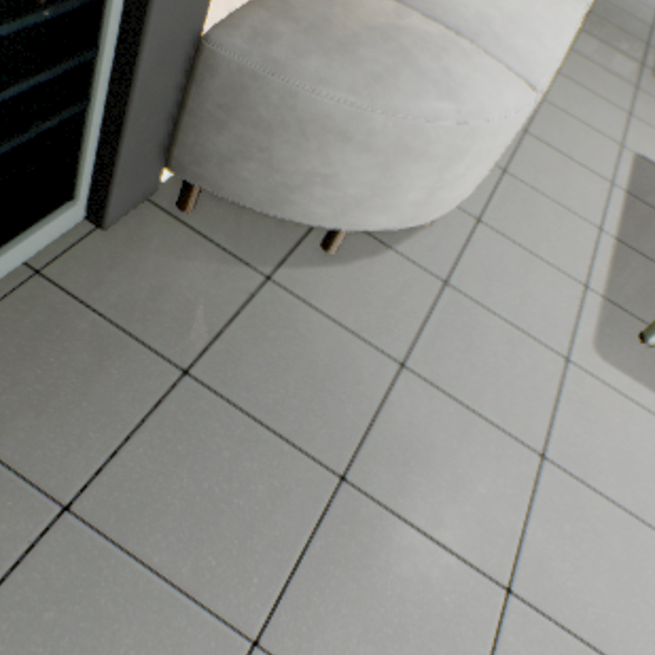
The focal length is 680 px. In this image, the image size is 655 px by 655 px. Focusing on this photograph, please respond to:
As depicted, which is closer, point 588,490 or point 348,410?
point 348,410

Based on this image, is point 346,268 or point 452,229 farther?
point 452,229

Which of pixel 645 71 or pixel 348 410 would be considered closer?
pixel 348 410

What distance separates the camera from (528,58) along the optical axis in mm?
2488

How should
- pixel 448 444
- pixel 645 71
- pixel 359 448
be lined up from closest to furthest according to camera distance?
pixel 359 448 → pixel 448 444 → pixel 645 71

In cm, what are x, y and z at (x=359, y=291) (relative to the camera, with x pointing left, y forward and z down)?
(-9, 230, -12)

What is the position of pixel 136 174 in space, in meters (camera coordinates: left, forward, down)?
(0.57, 1.97, -0.45)

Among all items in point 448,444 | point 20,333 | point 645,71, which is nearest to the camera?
point 20,333

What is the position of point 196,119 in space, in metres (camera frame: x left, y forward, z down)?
(0.38, 1.91, -0.58)

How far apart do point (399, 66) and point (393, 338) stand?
802mm

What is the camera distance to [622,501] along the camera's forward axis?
7.08ft

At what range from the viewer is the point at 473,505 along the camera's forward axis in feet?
6.25

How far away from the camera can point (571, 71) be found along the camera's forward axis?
4484mm

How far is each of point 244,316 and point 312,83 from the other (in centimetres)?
67

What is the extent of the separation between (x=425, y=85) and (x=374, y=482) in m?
1.11

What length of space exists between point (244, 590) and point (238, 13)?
1491 millimetres

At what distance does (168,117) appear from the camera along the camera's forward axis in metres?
1.95

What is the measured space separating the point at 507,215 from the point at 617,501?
1.33 metres

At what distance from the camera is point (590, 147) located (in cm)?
382

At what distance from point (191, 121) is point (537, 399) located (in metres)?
1.40

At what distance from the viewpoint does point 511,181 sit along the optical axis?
3230mm

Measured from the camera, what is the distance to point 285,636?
1.44 m

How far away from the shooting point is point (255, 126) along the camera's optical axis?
1.88 m
